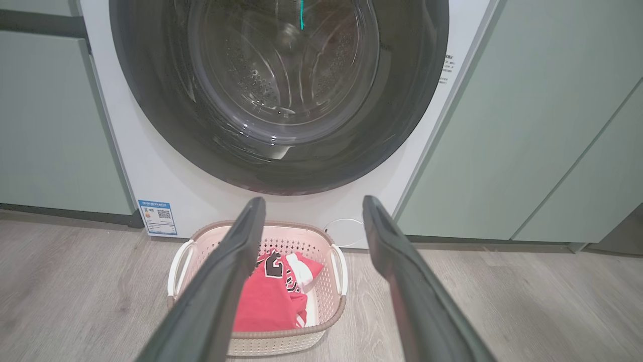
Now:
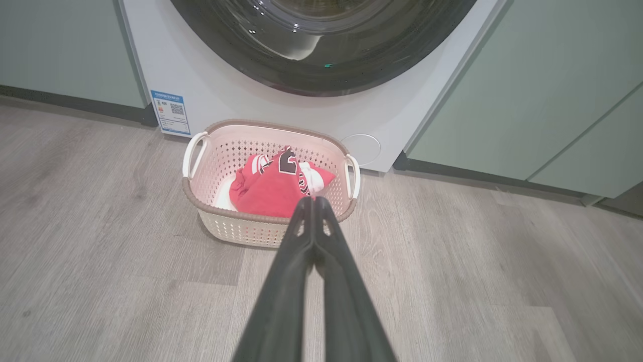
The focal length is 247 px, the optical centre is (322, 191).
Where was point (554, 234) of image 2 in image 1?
[551, 289]
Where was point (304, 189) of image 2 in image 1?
[293, 287]
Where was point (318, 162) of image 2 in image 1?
[305, 250]
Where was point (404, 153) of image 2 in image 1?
hidden
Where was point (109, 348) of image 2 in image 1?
out of view
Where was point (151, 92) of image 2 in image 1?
[139, 201]
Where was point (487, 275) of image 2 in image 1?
[494, 350]
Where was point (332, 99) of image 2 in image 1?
[312, 193]
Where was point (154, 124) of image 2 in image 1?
[141, 226]
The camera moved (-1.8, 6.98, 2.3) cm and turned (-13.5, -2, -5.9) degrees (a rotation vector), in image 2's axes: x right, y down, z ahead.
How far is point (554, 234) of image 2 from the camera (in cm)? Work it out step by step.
In image 1: (551, 289)
Lens distortion: too large to triangulate
Depth ~ 76.9 cm
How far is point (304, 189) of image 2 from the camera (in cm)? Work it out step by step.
In image 1: (293, 287)
Lens distortion: small
Without the rotation = (293, 287) rotated by (13.5, 2, 5.9) degrees = (297, 222)
Parallax in y = 222 - 189 = 33 px
Pixels from centre = 222 - 191 = 31 px
Depth = (focal length * move down - pixels from centre * move ahead) / parallax = (247 * 6.98 - 31 * 2.3) / 33 = (1724.06 - 71.3) / 33 = 1652.76 / 33 = 50.1 cm
